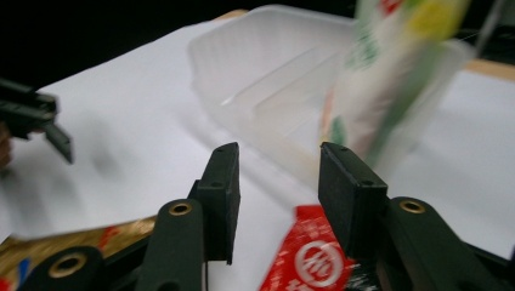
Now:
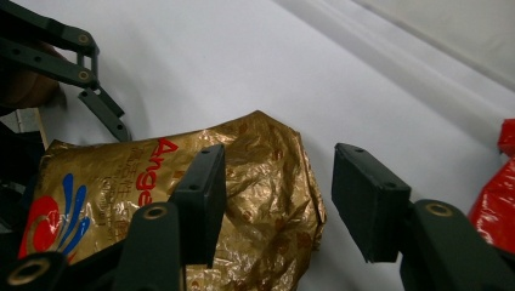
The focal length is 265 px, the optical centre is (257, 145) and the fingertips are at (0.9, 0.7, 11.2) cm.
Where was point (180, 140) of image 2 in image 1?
[122, 226]
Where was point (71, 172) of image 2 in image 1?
[27, 257]
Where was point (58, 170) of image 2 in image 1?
[15, 257]
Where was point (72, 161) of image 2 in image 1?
[29, 249]
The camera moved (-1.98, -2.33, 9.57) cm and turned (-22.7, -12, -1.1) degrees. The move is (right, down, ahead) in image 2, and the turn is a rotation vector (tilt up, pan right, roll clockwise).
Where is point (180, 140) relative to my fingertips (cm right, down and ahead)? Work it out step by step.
In image 1: (122, 226)
Lens distortion: small, but the point shifts too little to triangulate reliably
Depth by eye ≈ 13.9 cm
Right of the camera = (x - centre x) × depth / focal length = (180 - 257) × 13.9 / 265 = -4.0 cm
Down from the camera = (y - centre y) × depth / focal length = (140 - 145) × 13.9 / 265 = -0.3 cm
From the fingertips = (right, down, depth) - fingertips = (-4.0, -0.3, 13.9) - (0.9, 0.7, 11.2) = (-4.9, -1.0, 2.7) cm
Is that point where the fingertips would close? no
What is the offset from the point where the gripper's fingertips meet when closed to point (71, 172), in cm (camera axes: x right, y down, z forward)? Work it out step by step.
In image 1: (27, 257)
Lens distortion: small
Without the rotation = (27, 257) rotated by (22.7, 12, 1.1) degrees = (121, 136)
Parallax in x = 121 - 71 = 50 px
Pixels from centre = 121 - 257 = -136 px
Depth = (focal length × move right - pixels from centre × move ahead) / parallax = (265 × (-1.98) - (-136) × 9.57) / 50 = (-524.7 - (-1301.52)) / 50 = 776.82 / 50 = 15.5 cm
Right of the camera = (x - centre x) × depth / focal length = (71 - 257) × 15.5 / 265 = -10.9 cm
Down from the camera = (y - centre y) × depth / focal length = (172 - 145) × 15.5 / 265 = 1.6 cm
From the fingertips = (right, down, depth) - fingertips = (-10.9, 1.6, 15.5) - (0.9, 0.7, 11.2) = (-11.8, 0.9, 4.3) cm
Is that point where the fingertips would close? no
